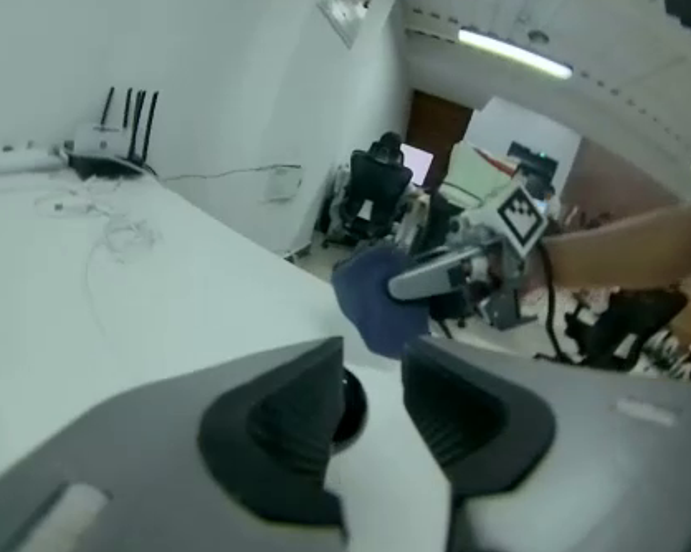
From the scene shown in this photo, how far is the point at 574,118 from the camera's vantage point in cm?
221.0

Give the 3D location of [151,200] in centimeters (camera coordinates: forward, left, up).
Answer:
(47.5, 44.6, 14.9)

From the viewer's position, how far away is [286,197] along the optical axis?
4.698 feet

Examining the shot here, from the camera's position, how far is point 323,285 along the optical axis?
0.454 m

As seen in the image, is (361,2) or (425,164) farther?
(425,164)

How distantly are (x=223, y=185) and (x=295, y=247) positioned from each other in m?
0.923

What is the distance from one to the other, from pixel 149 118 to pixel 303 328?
27.21 inches

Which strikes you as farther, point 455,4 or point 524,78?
point 524,78

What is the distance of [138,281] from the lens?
0.970ft

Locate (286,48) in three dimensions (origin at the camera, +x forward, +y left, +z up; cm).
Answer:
(76.9, 27.2, 94.1)

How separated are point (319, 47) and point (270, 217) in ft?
3.173

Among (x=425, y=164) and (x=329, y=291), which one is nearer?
(x=329, y=291)

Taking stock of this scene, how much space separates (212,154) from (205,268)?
0.764 metres

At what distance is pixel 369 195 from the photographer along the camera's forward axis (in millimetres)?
1873

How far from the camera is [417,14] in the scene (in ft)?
6.209

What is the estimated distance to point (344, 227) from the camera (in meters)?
2.052

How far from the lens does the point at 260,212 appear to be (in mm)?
1275

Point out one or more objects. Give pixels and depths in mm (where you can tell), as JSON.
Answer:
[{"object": "cloth", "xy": [367, 299], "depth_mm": 249}, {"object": "router", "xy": [121, 154]}]
